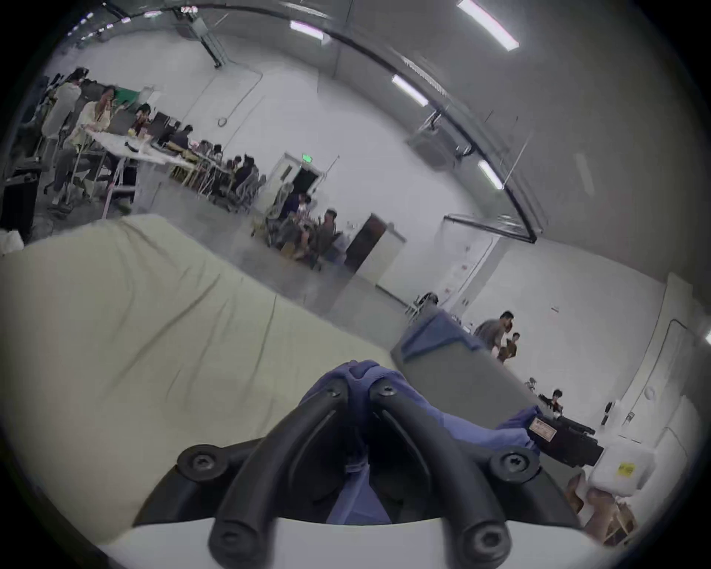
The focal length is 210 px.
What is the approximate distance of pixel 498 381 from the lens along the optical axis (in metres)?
0.761

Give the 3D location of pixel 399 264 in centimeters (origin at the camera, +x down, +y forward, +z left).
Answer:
(-79.2, 783.9, -163.2)

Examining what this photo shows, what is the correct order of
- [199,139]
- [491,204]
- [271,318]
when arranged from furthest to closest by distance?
[491,204], [199,139], [271,318]

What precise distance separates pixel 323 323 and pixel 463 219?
7.526 m

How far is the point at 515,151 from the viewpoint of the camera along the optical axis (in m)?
3.393

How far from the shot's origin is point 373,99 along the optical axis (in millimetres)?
5317

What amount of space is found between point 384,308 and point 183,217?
17.019ft

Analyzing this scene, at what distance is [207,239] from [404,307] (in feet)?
23.322

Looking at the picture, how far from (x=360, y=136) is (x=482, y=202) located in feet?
17.261

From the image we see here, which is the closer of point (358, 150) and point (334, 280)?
point (334, 280)

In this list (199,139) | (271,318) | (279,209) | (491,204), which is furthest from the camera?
(491,204)

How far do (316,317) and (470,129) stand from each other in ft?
18.450

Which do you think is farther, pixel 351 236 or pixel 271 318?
pixel 351 236

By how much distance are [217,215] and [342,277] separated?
3.444m

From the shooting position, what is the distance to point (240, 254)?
8.947ft

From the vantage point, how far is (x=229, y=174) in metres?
3.650

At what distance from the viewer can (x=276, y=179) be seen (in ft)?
19.699

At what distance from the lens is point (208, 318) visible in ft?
2.242

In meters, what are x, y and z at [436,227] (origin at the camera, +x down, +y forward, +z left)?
(-2.223, 7.569, -3.121)

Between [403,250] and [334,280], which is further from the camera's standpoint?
[403,250]

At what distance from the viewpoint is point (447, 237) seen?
25.586 feet

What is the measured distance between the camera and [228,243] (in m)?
2.742

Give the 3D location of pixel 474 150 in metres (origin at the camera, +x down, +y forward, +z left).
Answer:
(-2.415, 2.899, -2.140)
